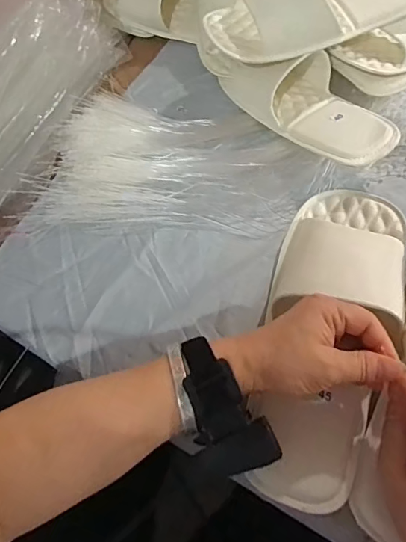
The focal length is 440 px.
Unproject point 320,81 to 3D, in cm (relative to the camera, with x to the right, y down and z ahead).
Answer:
(13.8, -22.1, 48.6)

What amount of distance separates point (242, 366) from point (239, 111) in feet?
1.01

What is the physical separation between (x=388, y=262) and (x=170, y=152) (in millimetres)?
249

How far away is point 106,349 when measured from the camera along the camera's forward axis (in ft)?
1.39

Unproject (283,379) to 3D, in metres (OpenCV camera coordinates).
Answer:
(0.057, 0.072, 0.327)

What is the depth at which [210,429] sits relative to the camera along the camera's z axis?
1.121 feet

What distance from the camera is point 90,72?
1.760 feet

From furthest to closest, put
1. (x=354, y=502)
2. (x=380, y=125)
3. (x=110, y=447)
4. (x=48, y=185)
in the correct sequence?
(x=48, y=185) → (x=380, y=125) → (x=354, y=502) → (x=110, y=447)

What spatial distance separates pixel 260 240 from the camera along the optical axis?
0.45m

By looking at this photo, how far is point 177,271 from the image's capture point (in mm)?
440

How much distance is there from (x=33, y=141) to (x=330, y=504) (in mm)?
446

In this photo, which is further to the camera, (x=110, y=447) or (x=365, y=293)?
(x=365, y=293)

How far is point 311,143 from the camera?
0.46m

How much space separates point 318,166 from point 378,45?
0.18 meters

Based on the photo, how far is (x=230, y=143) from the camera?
48.5cm

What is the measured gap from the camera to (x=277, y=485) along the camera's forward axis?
362mm

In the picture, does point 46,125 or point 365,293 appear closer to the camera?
point 365,293

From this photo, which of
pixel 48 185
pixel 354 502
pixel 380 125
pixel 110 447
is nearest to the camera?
pixel 110 447

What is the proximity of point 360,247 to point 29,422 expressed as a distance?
288mm

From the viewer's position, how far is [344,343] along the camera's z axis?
0.36 meters

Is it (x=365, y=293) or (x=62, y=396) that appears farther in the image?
(x=365, y=293)

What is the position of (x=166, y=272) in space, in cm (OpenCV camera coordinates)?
(-3.5, -0.1, 44.0)

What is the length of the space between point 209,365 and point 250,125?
29.0 centimetres
